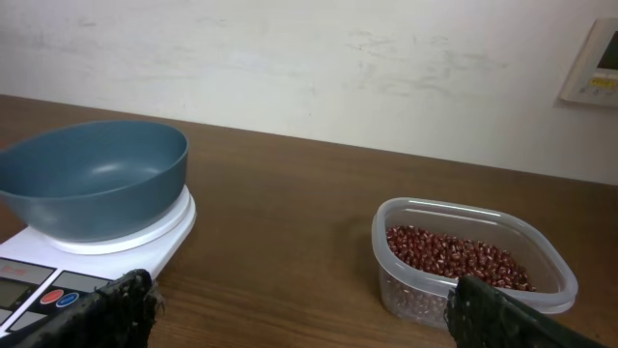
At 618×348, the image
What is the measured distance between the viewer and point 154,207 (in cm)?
29.3

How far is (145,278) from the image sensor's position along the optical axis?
90mm

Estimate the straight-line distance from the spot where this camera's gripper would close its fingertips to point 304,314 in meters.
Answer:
0.21

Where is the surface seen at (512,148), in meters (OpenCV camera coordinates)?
(0.381, -0.046, 0.575)

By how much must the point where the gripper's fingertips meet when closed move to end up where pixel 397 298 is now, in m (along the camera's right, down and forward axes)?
(0.081, 0.076, 0.181)

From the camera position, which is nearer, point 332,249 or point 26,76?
point 332,249

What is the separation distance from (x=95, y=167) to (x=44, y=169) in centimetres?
5.0

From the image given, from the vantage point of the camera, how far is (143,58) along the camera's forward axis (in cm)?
61.8

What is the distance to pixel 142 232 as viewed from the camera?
0.30 m

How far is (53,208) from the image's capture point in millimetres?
241

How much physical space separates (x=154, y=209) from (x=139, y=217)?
1.5cm

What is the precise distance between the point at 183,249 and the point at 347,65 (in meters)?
0.41

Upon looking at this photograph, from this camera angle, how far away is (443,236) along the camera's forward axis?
1.079ft

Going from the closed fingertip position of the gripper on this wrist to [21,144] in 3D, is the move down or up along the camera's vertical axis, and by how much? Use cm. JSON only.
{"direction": "up", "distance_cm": 6.4}

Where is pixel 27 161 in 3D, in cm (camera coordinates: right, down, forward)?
(-28.1, -1.1, 31.3)

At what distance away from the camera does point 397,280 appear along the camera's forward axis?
0.866 feet

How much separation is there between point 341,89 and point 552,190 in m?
0.41

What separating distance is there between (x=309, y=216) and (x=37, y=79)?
0.70 metres

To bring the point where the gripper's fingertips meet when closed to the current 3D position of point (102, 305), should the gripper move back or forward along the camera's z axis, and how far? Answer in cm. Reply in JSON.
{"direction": "back", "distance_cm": 2.3}

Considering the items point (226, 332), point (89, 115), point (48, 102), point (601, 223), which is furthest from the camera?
point (48, 102)

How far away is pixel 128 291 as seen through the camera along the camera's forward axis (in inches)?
3.22

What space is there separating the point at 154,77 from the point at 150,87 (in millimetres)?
25

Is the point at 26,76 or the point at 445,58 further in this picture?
the point at 26,76

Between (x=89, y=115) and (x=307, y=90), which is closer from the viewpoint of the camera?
(x=307, y=90)

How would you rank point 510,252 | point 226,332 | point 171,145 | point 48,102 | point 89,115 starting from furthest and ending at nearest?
1. point 48,102
2. point 89,115
3. point 171,145
4. point 510,252
5. point 226,332

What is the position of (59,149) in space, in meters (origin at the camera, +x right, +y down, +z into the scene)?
(-0.273, -0.026, 0.343)

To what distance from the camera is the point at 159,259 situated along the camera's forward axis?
0.990ft
